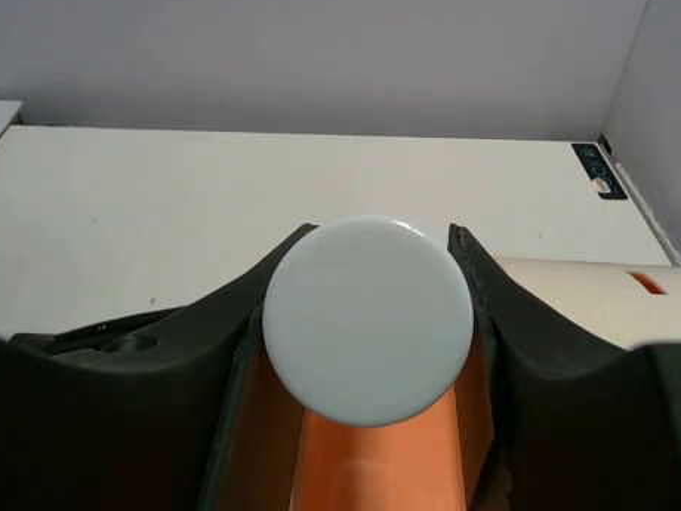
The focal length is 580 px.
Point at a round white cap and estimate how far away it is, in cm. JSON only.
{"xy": [367, 304], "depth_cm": 8.2}
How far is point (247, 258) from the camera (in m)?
0.526
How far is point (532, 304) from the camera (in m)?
0.096
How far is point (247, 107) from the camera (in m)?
0.710
